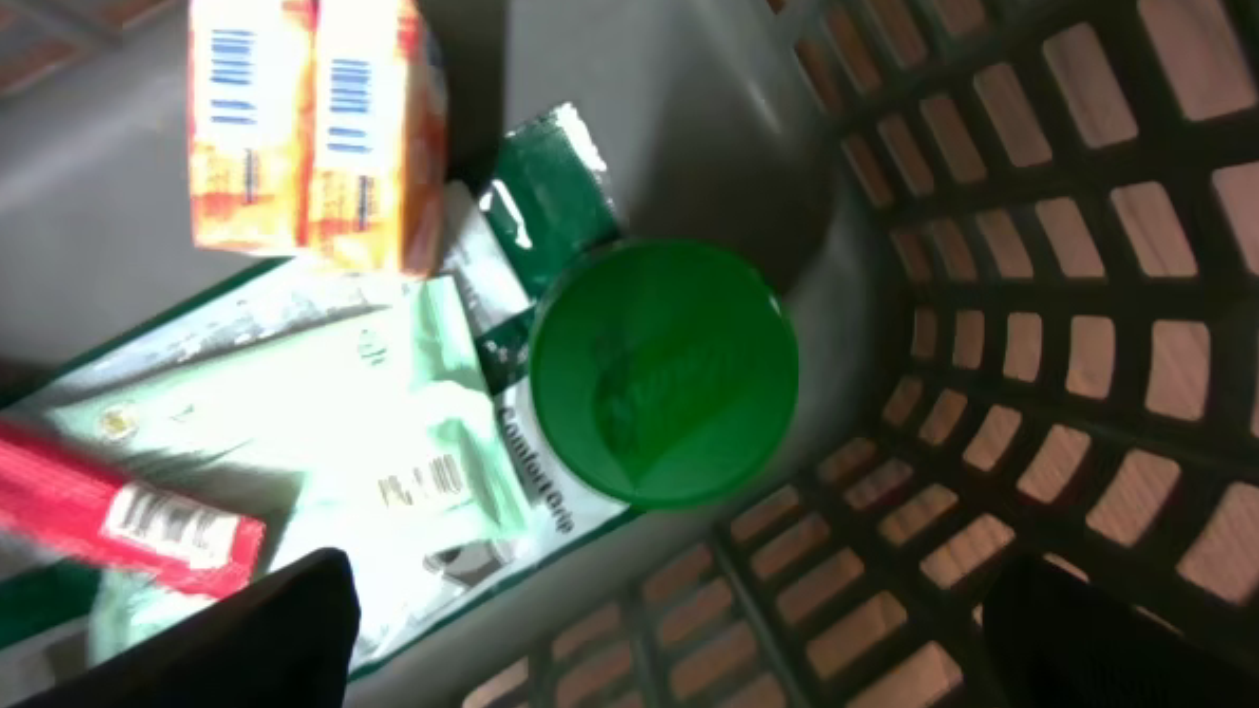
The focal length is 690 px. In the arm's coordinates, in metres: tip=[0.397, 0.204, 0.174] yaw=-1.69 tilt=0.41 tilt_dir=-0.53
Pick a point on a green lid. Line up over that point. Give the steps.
Green lid: at (666, 354)
Going straight down, the gripper lands at: (615, 467)
Error right in the picture ≈ 0.012 m
Error up in the picture ≈ 0.027 m
Picture right, in the arm's axes = (cos(yaw), sin(yaw)) = (cos(-1.69), sin(-1.69)) = (-0.119, -0.993)
Picture up, in the arm's axes = (-sin(yaw), cos(yaw)) = (0.993, -0.119)
Move = error right × picture right + error up × picture up = 0.012 × (-0.119, -0.993) + 0.027 × (0.993, -0.119) = (0.025, -0.015) m
Target = tip + move = (0.397, 0.204) + (0.025, -0.015) = (0.422, 0.189) m
Distance to move = √(0.025² + (-0.015)²) = 0.029 m
Already lined up (within 0.02 m)? 0.029 ≥ 0.02, so no
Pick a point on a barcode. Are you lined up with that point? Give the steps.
Barcode: at (431, 482)
Going straight down, the gripper lands at: (615, 467)
Error right in the picture ≈ -0.051 m
Error up in the picture ≈ -0.019 m
Picture right, in the arm's axes = (cos(yaw), sin(yaw)) = (cos(-1.69), sin(-1.69)) = (-0.119, -0.993)
Picture up, in the arm's axes = (-sin(yaw), cos(yaw)) = (0.993, -0.119)
Move = error right × picture right + error up × picture up = -0.051 × (-0.119, -0.993) + (-0.019) × (0.993, -0.119) = (-0.013, 0.053) m
Target = tip + move = (0.397, 0.204) + (-0.013, 0.053) = (0.384, 0.257) m
Distance to move = √((-0.013)² + 0.053²) = 0.055 m
Lined up (within 0.02 m)? 0.055 ≥ 0.02, so no
